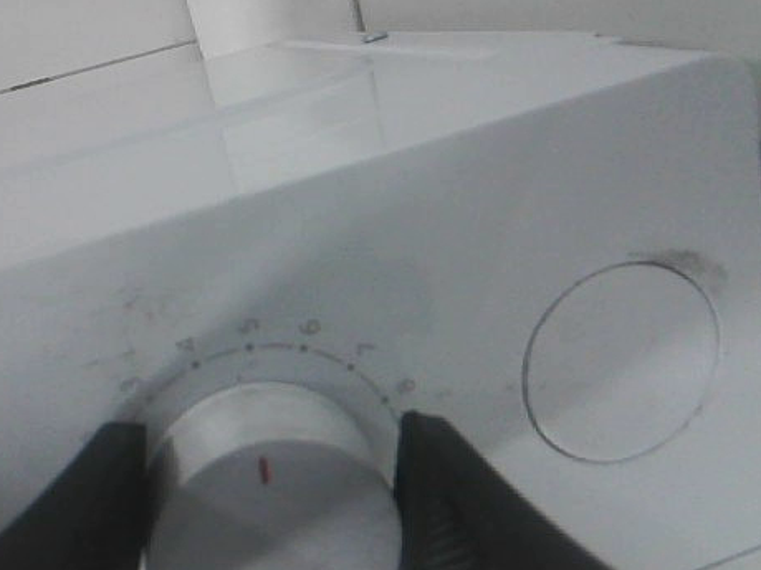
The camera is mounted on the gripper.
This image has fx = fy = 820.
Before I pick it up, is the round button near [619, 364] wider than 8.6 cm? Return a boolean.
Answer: False
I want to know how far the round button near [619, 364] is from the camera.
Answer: 0.137 m.
